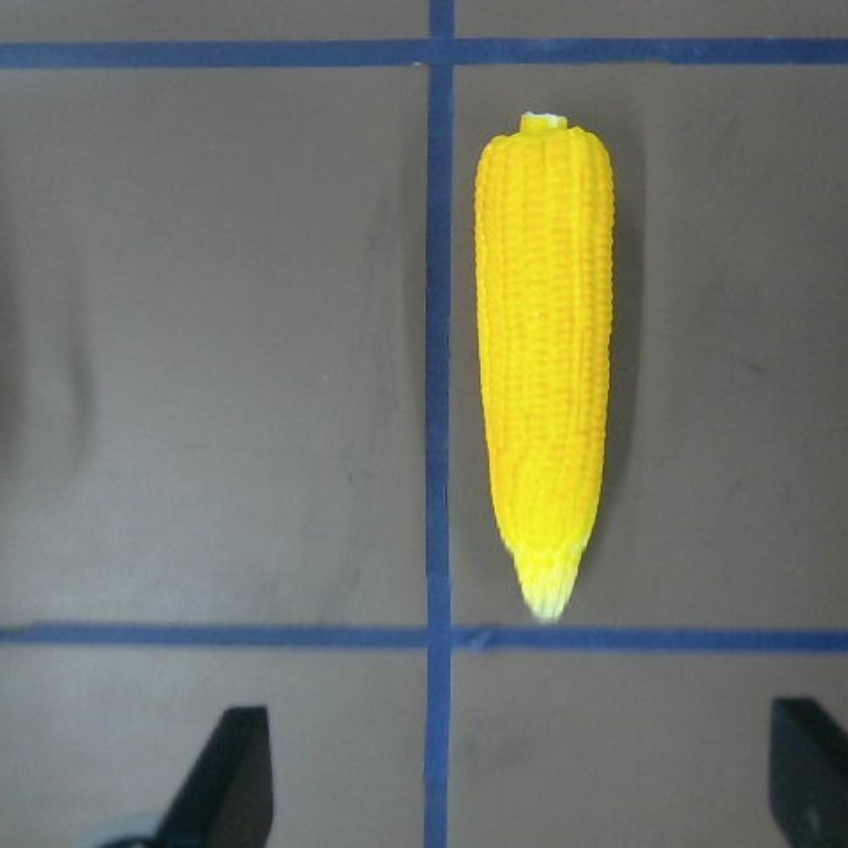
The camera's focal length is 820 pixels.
(1) Does the robot need to move its hand up or down, as its camera sees things, to point at the corn at pixel (x=545, y=355)?
Solution: Up.
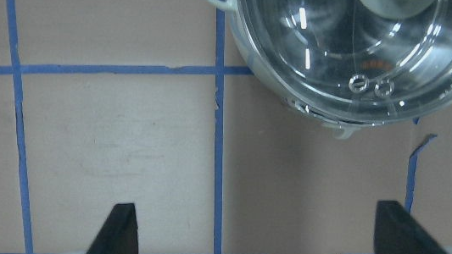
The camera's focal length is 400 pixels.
(2) Does the robot need to move its hand up or down, as its camera sees things, to point at the pot at pixel (x=356, y=85)?
Solution: Up.
